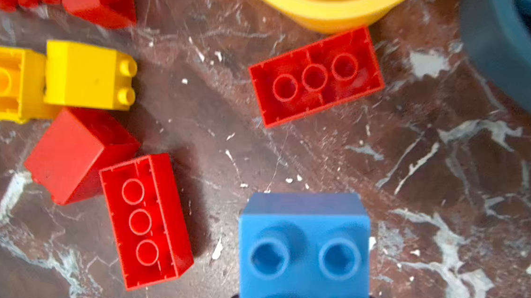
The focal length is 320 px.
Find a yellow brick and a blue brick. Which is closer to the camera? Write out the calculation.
Yellow brick: pixel (89, 73), depth ~ 17.5 cm
Blue brick: pixel (303, 233), depth ~ 7.6 cm
Depths: 7.6 < 17.5
Answer: blue brick
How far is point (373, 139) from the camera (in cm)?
18.1
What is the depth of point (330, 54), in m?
0.169
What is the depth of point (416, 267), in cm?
17.8
